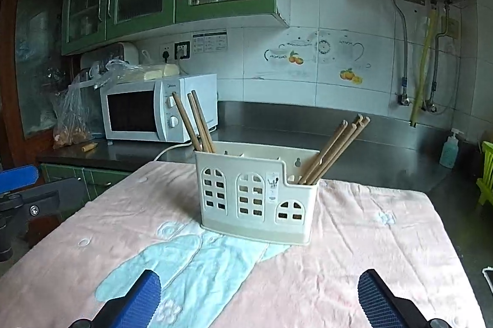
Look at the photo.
If the white microwave at (158, 108) were picked up and set down at the cream plastic utensil holder at (254, 196), it would have traveled across the image to the right.
from the camera's view, the white microwave at (158, 108) is, relative to the soap bottle, on the left.
Pushing the soap bottle to the cream plastic utensil holder at (254, 196) moves it, in depth from the camera, closer
For the white microwave at (158, 108) versus the cream plastic utensil holder at (254, 196) in the camera frame, the vertical direction is up.
the white microwave at (158, 108) is the destination; in depth from the camera, the cream plastic utensil holder at (254, 196) goes farther
